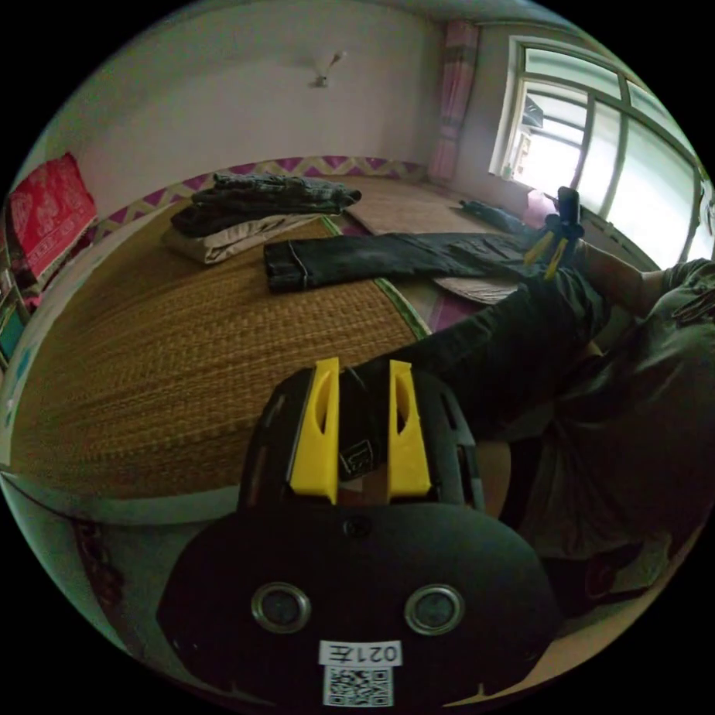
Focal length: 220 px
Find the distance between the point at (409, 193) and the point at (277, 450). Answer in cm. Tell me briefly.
The direct distance between the point at (409, 193) and the point at (277, 450) works out to 160.7cm.
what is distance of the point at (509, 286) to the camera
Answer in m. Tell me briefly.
In camera coordinates, the point at (509, 286) has a depth of 0.445m.
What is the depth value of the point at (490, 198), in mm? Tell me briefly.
Measured from the camera, the point at (490, 198) is 1563mm away.
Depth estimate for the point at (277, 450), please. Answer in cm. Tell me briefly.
Along the camera's viewing axis, the point at (277, 450) is 7.1cm out.
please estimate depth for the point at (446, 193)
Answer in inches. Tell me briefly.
Along the camera's viewing axis, the point at (446, 193) is 58.0in out.
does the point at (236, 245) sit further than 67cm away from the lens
No
